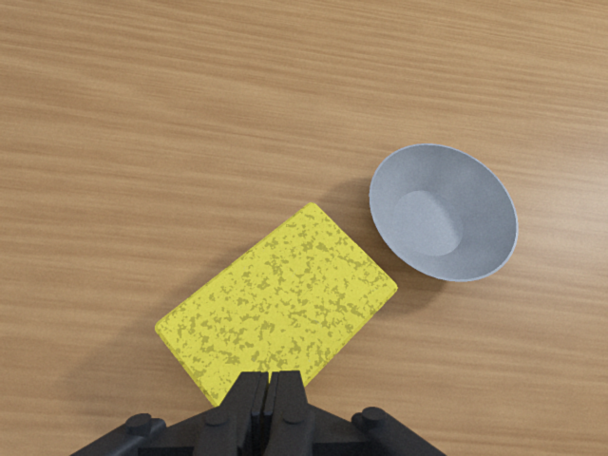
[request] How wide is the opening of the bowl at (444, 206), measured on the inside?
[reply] 10.3 cm
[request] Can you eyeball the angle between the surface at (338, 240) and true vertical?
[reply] 90 deg
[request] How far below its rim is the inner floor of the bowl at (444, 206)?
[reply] 2.5 cm
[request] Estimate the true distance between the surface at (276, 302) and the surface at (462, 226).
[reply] 15.9 cm
